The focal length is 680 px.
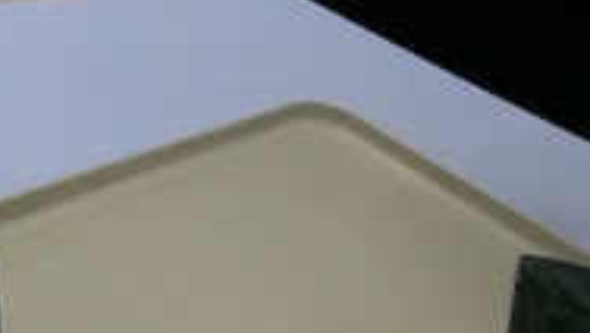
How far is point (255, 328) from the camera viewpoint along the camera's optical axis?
0.31m

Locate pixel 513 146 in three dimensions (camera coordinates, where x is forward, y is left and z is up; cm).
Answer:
(52.7, -15.6, 1.3)

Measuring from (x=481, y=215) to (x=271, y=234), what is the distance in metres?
0.14

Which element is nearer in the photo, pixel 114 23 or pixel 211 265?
pixel 211 265

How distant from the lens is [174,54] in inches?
20.68

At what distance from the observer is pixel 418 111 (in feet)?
1.78

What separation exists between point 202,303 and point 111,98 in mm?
192

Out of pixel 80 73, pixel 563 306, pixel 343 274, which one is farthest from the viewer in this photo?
pixel 80 73

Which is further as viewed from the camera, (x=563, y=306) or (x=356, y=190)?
(x=356, y=190)

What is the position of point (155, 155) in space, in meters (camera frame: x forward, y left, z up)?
(0.380, 0.079, 0.006)

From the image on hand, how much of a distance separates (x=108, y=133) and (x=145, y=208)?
0.08 m

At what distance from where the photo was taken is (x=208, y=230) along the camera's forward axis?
0.36 m

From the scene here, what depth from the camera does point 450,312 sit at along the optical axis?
363mm

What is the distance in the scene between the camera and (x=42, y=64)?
0.46 m

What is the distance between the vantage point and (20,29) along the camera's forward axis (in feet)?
1.62

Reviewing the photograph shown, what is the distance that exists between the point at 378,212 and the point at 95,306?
19.1 cm

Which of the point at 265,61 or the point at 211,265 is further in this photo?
the point at 265,61

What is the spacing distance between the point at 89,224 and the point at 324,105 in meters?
0.20

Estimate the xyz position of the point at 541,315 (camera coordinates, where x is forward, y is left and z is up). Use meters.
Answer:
(0.091, -0.032, -0.020)

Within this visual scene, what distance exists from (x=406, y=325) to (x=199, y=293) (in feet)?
0.35

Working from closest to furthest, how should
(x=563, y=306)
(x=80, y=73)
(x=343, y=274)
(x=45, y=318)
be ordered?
1. (x=563, y=306)
2. (x=45, y=318)
3. (x=343, y=274)
4. (x=80, y=73)

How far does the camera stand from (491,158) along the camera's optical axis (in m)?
0.50

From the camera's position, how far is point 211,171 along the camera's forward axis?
401 mm
